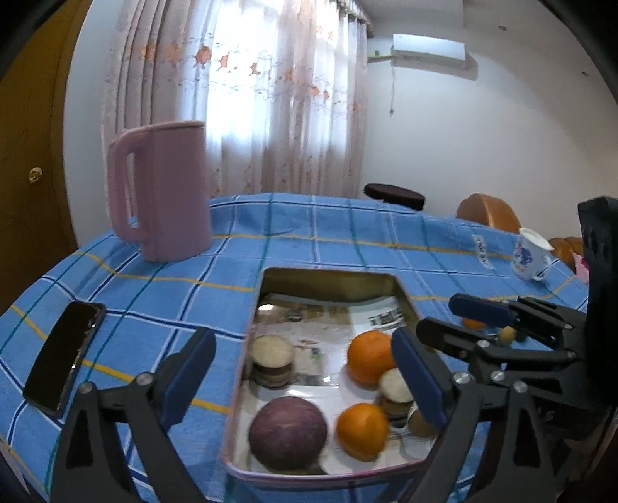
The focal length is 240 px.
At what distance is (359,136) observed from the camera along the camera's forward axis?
6.985ft

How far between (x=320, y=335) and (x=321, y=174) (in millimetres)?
1842

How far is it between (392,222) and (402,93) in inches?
95.97

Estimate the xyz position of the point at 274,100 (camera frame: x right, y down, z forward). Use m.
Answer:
(-0.164, -0.978, 1.159)

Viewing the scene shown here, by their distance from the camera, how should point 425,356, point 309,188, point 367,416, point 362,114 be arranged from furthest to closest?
point 362,114 → point 309,188 → point 367,416 → point 425,356

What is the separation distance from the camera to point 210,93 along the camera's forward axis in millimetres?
794

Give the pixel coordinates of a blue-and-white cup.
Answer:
(531, 255)

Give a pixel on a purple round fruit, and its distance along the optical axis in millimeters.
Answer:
(287, 433), 100 millimeters

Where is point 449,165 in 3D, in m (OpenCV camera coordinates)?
(1.549, -1.048, 1.983)

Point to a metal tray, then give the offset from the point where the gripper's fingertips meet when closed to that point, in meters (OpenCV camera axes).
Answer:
(328, 272), offset (0.029, -0.026, 0.122)

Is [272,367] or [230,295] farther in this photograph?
[230,295]

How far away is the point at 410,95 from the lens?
1.844 meters

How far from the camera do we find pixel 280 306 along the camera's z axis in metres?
0.256

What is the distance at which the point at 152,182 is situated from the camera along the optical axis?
0.272 meters

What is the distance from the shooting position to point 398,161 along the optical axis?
7.358 ft

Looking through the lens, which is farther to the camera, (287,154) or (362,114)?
(362,114)

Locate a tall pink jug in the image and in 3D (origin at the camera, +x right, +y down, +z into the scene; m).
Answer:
[166,193], at (-0.196, -0.103, 0.290)

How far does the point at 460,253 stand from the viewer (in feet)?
1.376

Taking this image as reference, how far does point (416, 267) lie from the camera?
1.194ft

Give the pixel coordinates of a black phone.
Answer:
(64, 357)

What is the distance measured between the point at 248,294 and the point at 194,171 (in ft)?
0.670

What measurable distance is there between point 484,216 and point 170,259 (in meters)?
1.617
